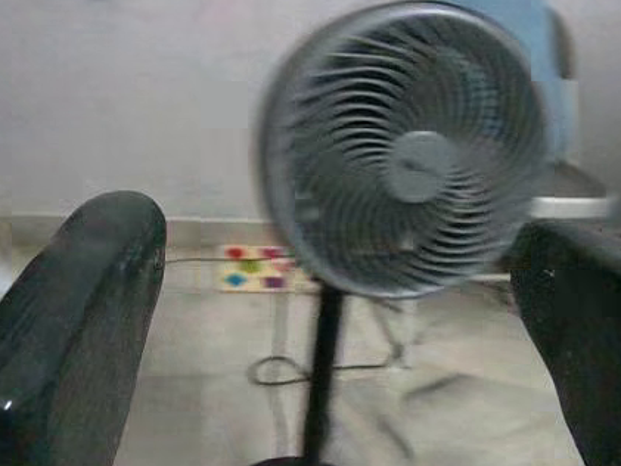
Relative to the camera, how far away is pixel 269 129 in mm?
474

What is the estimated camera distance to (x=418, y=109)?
500 millimetres

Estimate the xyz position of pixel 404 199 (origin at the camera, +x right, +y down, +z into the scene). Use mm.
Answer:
(81, -29, 516)

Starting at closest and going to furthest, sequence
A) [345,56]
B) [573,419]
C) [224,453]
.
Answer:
[573,419] < [345,56] < [224,453]

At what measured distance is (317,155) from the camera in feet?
1.628

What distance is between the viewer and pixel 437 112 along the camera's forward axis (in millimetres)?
506

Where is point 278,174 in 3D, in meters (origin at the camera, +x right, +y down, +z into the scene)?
(-0.027, -0.048, 0.489)

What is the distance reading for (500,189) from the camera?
0.544 m

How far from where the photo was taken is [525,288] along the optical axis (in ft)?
0.330

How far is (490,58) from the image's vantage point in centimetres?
50.1

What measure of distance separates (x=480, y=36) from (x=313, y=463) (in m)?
0.594

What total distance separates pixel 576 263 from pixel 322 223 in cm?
43.9

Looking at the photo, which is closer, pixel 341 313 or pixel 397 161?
pixel 397 161

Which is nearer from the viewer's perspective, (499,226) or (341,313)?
(499,226)

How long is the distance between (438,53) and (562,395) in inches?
17.39

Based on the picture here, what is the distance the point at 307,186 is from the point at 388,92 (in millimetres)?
104

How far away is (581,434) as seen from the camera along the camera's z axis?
83mm

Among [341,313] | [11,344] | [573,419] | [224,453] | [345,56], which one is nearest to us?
[11,344]

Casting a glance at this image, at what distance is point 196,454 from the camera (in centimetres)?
103.9

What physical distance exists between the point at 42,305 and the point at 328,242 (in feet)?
1.529

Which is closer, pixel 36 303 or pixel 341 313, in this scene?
pixel 36 303

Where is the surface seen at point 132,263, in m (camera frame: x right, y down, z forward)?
(-0.024, 0.004, 0.080)

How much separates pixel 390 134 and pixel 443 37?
0.091 m
